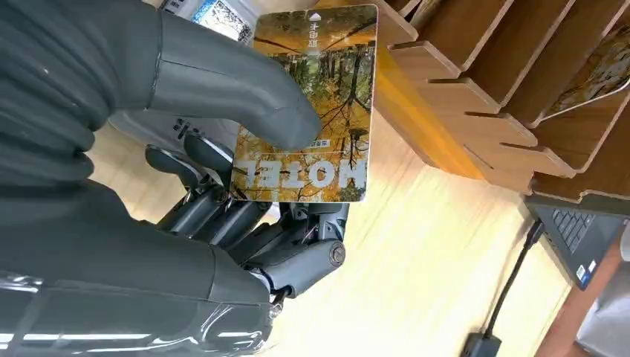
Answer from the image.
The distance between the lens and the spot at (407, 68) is 179 millimeters.
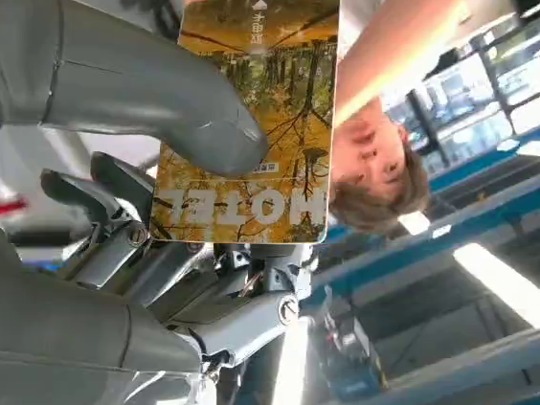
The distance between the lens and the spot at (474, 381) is 2347 millimeters.
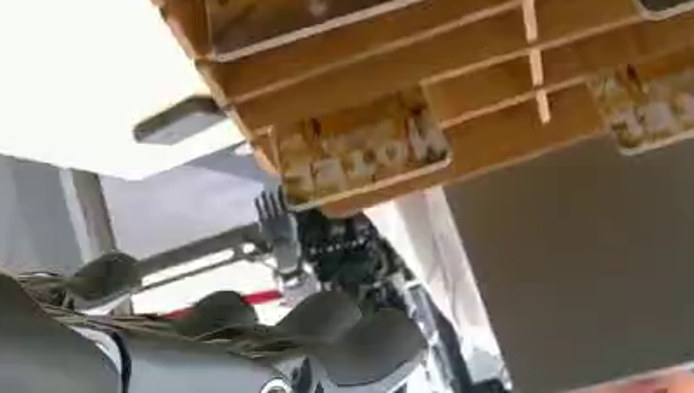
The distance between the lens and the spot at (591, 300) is 388 millimeters.
